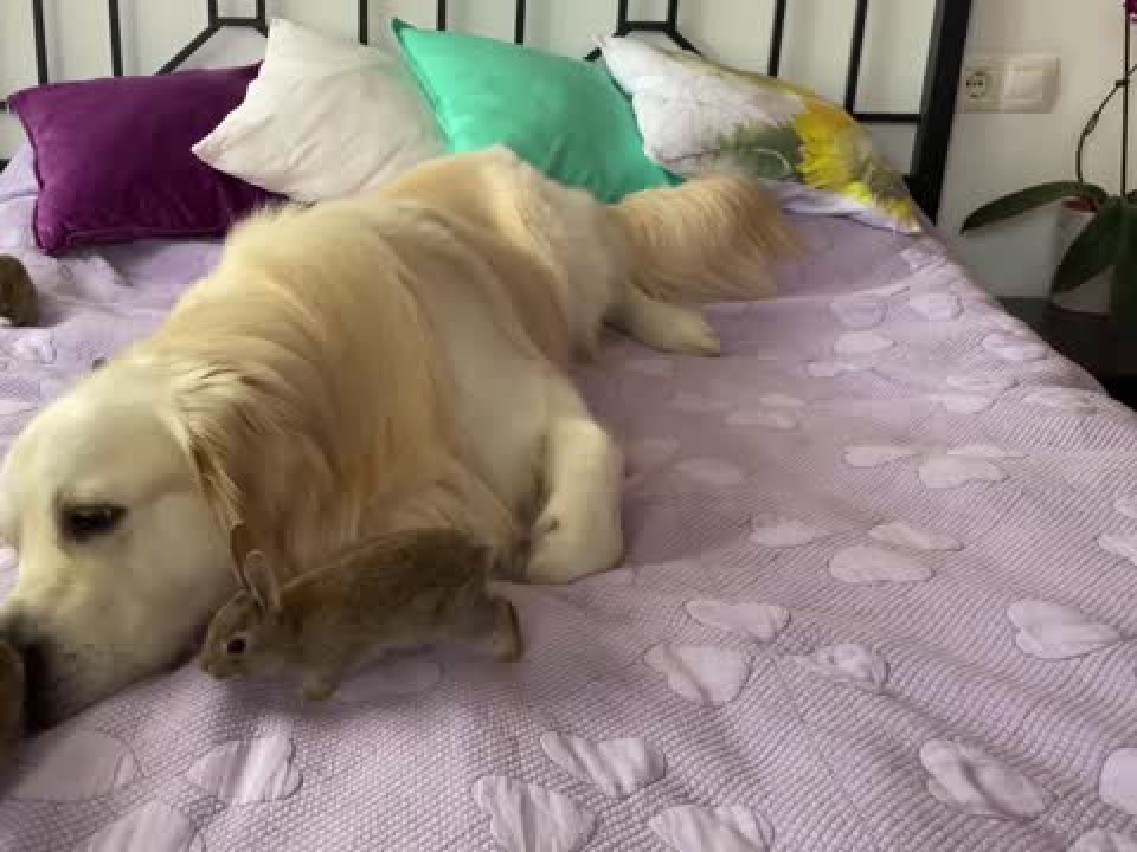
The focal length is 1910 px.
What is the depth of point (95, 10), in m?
3.019
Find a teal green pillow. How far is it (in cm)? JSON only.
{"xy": [534, 110], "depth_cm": 267.6}
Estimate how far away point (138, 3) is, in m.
3.020
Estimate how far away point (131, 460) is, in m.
1.715
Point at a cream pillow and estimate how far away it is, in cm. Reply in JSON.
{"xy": [323, 119], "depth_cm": 268.9}
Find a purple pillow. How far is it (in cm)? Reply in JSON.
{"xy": [131, 157], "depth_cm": 267.0}
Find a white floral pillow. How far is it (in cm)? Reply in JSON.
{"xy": [759, 133], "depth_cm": 267.7}
